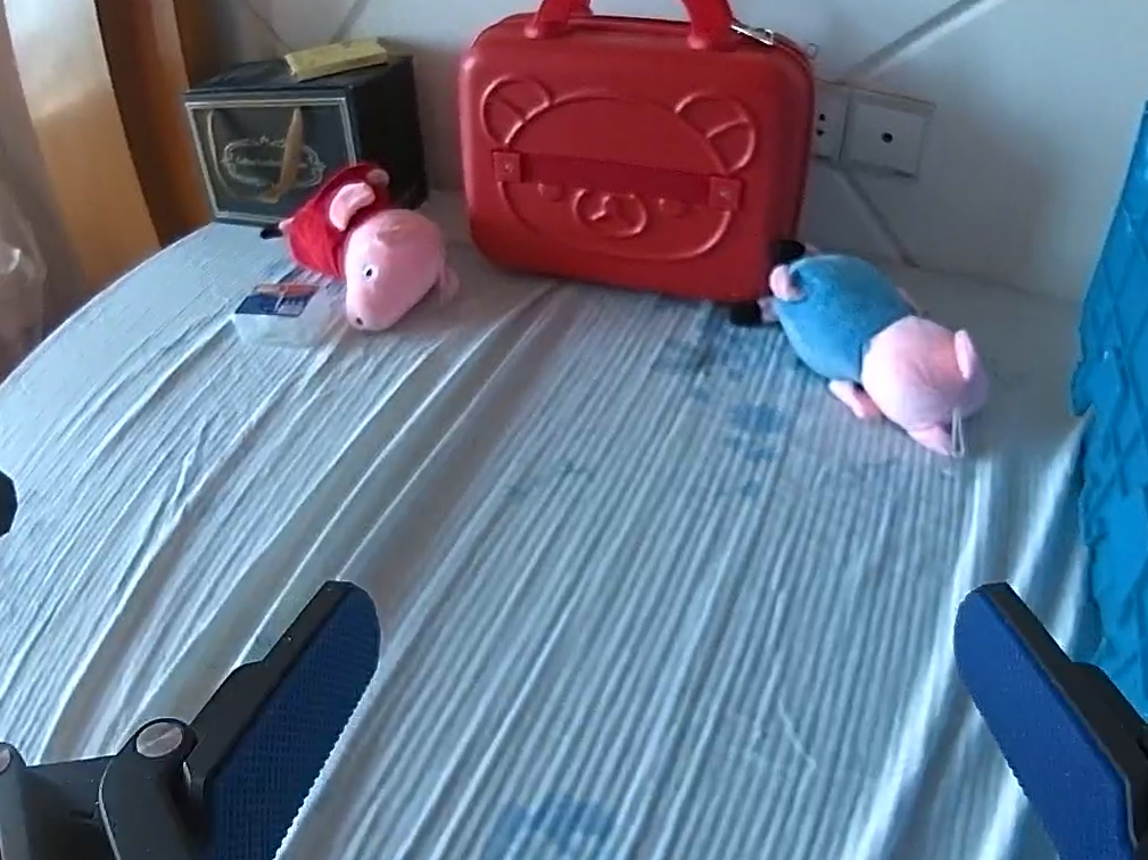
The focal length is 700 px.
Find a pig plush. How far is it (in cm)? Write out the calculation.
Location: (849, 322)
Endpoints: (772, 273), (968, 415)
Span in the image = √((968 − 772)² + (415 − 273)²) = 242 px
Real span ≈ 18.2 cm
Depth = focal length × real span / span in the image = 700 × 18.2 / 242 = 52.6 cm
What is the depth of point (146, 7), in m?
0.59
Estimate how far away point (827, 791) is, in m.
0.32
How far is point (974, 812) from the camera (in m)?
0.30
